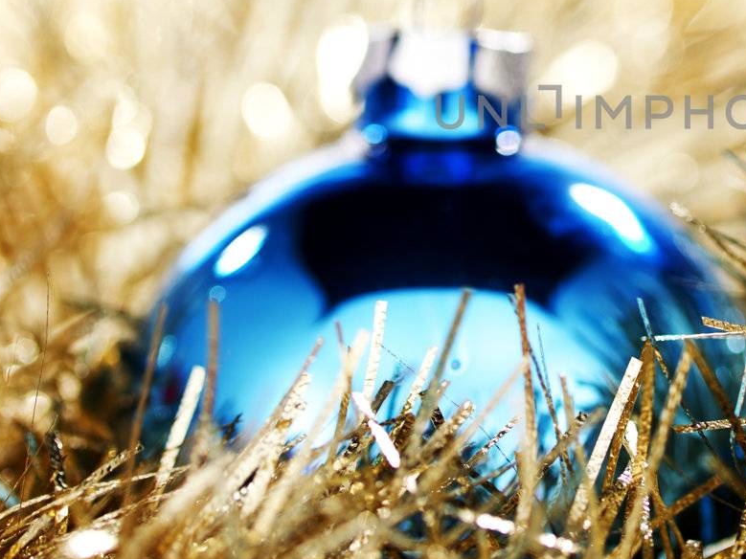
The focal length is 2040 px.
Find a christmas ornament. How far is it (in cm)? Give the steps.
Pixel: (435, 245)
Edge pixels: (182, 255), (702, 255)
Size in pixels = 702 - 182 = 520 px
True size ≈ 5.1 cm
Depth = focal length × true size / size in pixels = 2040 × 5.1 / 520 = 20.0 cm
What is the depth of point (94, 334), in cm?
22.2
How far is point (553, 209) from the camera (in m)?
0.20
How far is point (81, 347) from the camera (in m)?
0.22
